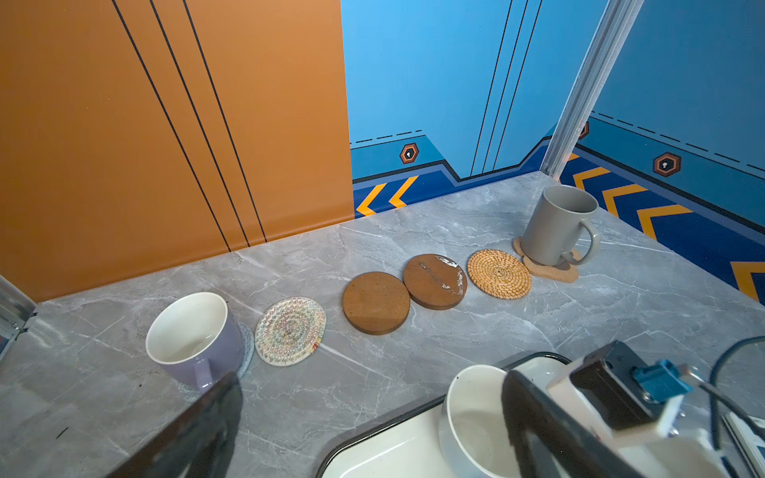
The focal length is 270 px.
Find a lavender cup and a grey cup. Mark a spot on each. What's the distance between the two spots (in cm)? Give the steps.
Lavender cup: pixel (195, 327), depth ≈ 36.4 cm
Grey cup: pixel (551, 224), depth ≈ 44.3 cm
Gap in the image plane ≈ 55.4 cm
Depth gap = 44.3 - 36.4 = 7.9 cm
Distance = √(gap in the image plane² + depth gap²) = √(55.4² + 7.9²) = 56.0 cm
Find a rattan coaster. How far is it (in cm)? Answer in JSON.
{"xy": [498, 273], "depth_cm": 48.0}
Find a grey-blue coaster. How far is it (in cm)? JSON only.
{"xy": [248, 341], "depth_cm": 39.1}
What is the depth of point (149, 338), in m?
0.304
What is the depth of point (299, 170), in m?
0.518
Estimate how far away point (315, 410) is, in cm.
33.2
